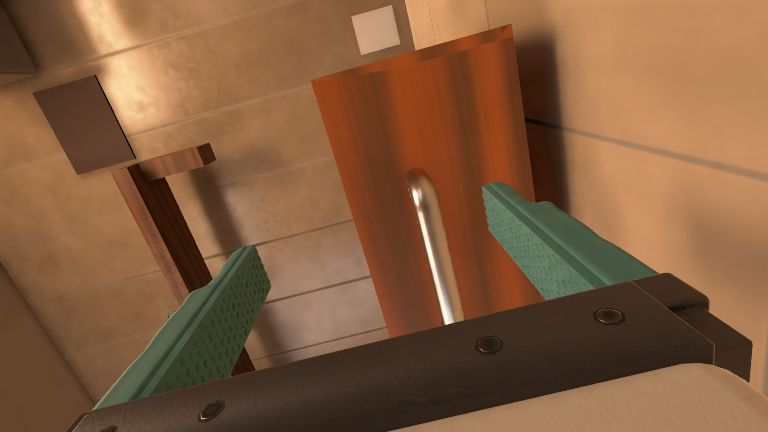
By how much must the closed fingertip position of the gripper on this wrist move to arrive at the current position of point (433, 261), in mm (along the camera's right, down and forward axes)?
(37, 18, 57)

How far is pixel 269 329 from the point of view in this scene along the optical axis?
1.91 meters

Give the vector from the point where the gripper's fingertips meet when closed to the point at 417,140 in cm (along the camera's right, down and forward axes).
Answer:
(3.0, -6.5, 9.3)

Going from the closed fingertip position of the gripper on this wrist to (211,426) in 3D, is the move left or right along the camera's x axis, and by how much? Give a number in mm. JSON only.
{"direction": "left", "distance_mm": 24}

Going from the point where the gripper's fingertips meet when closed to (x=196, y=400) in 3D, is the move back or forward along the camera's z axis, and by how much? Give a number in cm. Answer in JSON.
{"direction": "back", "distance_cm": 11.4}

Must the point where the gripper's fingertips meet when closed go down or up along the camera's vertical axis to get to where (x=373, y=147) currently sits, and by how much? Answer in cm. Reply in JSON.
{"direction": "up", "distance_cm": 6.0}

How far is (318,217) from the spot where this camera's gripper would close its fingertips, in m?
1.57

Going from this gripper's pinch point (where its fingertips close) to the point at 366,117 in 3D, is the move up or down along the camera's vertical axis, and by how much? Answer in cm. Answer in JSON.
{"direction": "up", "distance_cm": 8.0}

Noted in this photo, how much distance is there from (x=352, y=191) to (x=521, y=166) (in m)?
0.13

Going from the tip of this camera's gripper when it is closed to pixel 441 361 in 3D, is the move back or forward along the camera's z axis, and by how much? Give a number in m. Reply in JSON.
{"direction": "back", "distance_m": 0.120}

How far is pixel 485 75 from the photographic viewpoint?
265 mm

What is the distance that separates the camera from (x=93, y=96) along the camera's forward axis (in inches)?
59.35

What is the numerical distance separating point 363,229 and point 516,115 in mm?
141

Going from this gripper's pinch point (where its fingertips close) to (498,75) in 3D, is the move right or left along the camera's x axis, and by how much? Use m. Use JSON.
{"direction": "right", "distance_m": 0.085}

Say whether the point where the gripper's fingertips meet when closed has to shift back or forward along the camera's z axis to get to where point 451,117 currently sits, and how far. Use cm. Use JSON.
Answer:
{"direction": "forward", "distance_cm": 8.8}

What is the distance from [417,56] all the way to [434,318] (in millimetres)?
209

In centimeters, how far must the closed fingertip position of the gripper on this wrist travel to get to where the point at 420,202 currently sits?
5.5

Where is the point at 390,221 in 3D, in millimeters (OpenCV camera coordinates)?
(5, 4, 298)

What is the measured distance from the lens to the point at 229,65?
1504 millimetres

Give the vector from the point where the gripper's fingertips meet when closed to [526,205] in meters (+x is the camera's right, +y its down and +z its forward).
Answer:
(0.058, -0.015, -0.043)
